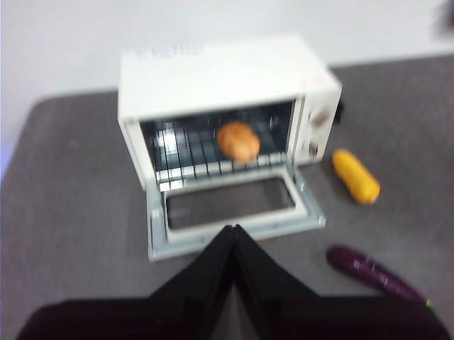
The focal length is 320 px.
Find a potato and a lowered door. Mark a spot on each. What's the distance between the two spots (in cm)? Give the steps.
Potato: at (238, 140), depth ≈ 53.8 cm
Lowered door: at (231, 212), depth ≈ 61.0 cm
Difference in the image plane ≈ 13.0 cm
Depth difference = 61.0 - 53.8 = 7.2 cm
Total distance = sqrt(difference in the image plane^2 + depth difference^2) = sqrt(13.0^2 + 7.2^2) = 14.9 cm
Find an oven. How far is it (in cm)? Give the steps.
Position in the image: (219, 74)
Opposite edges: (131, 159), (333, 118)
Size in pixels = sqrt((333 - 131)^2 + (159 - 118)^2) = 206 px
Real size ≈ 35.7 cm
Depth = focal length * real size / size in pixels = 320 * 35.7 / 206 = 55.5 cm
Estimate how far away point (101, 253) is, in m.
0.555
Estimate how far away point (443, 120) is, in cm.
76.9
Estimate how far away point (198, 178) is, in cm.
61.6
